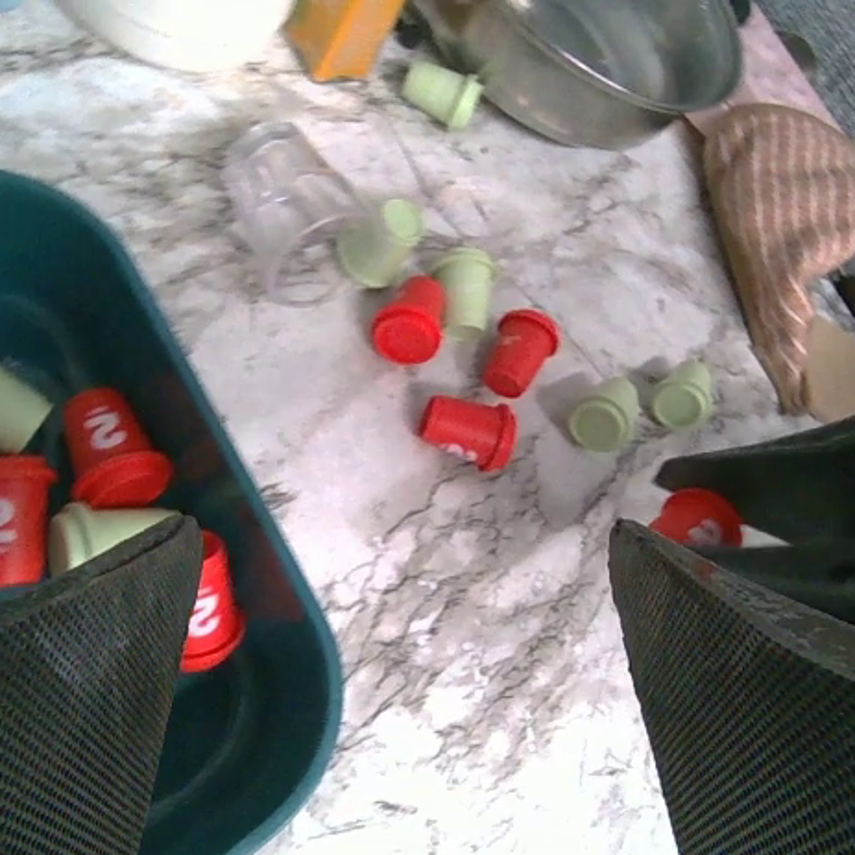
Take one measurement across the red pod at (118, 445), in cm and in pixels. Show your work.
Real span ≈ 4.6 cm
Edges: (112, 390), (125, 507)
Apparent span = √((125 − 112)² + (507 − 390)²) = 118 px
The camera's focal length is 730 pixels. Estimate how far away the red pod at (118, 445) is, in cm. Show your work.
Distance = focal length × real span / apparent span = 730 × 4.6 / 118 = 28.5 cm
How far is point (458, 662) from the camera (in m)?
0.335
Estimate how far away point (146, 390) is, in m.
0.277
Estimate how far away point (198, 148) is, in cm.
37.5
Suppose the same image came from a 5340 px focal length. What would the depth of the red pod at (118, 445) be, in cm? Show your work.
Distance = focal length × real span / apparent span = 5340 × 4.6 / 118 = 208.2 cm
